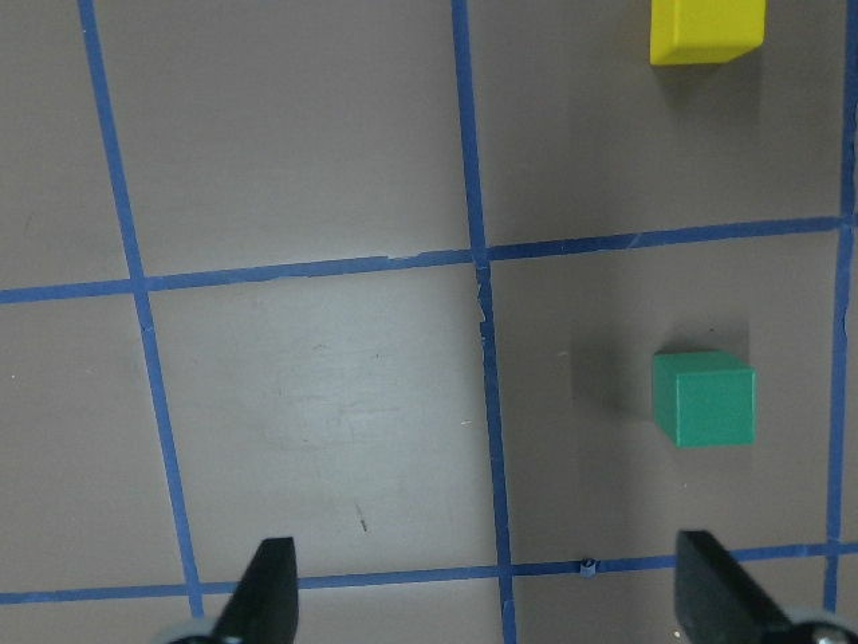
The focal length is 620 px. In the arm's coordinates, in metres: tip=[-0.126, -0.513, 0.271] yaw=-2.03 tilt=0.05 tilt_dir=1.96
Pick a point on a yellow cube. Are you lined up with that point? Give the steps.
Yellow cube: pixel (695, 32)
Going straight down, the gripper lands at: (466, 346)
Offset right in the picture ≈ 0.128 m
Offset up in the picture ≈ 0.186 m
Picture right, in the arm's axes = (cos(yaw), sin(yaw)) = (cos(-2.03), sin(-2.03)) = (-0.443, -0.896)
Picture up, in the arm's axes = (-sin(yaw), cos(yaw)) = (0.896, -0.443)
Move = offset right × picture right + offset up × picture up = 0.128 × (-0.443, -0.896) + 0.186 × (0.896, -0.443) = (0.110, -0.197) m
New position = tip + move = (-0.126, -0.513) + (0.110, -0.197) = (-0.016, -0.710) m
Length of the move = √(0.110² + (-0.197)²) = 0.226 m
Lined up (within 0.02 m)? 0.226 ≥ 0.02, so no
